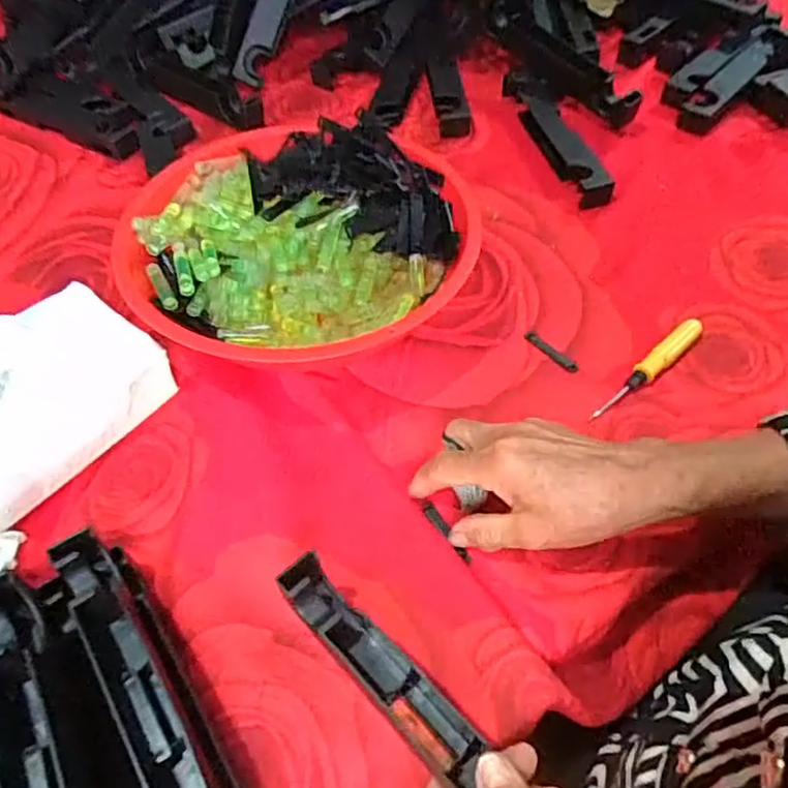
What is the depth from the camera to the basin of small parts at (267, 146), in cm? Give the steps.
Edge pixels: (113, 278), (480, 212)
Actual size parallel to the image plane: about 28.0 cm
Size in pixels = sqrt((480 - 113)^2 + (278 - 212)^2) = 373 px
Focal length: about 660 px
Distance = focal length * actual size / size in pixels = 660 * 28.0 / 373 = 49.5 cm
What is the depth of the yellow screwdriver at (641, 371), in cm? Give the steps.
Edge pixels: (592, 421), (697, 319)
Actual size parallel to the image plane: about 10.4 cm
Size in pixels = sqrt((697 - 592)^2 + (421 - 319)^2) = 146 px
Distance = focal length * actual size / size in pixels = 660 * 10.4 / 146 = 47.0 cm
